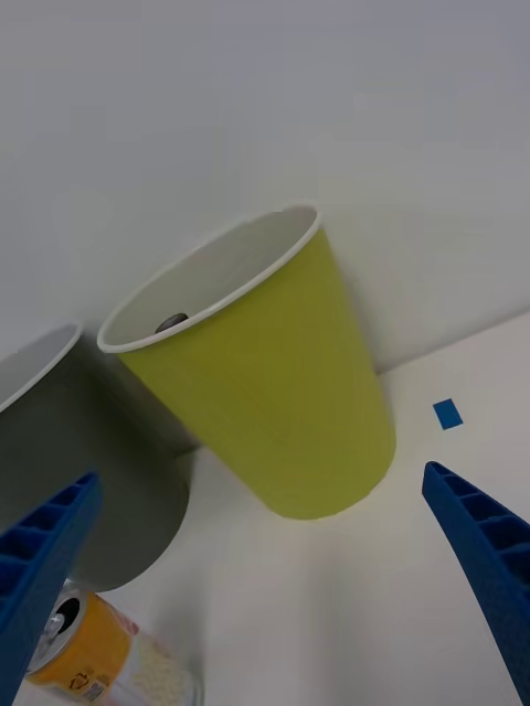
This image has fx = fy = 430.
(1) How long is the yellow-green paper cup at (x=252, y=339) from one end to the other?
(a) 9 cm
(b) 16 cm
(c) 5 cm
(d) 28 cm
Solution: d
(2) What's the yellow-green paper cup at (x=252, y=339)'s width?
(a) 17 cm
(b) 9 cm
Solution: a
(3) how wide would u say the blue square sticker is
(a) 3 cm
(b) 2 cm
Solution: b
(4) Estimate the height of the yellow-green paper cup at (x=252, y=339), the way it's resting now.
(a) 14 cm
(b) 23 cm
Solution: b
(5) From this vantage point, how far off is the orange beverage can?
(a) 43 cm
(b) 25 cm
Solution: b
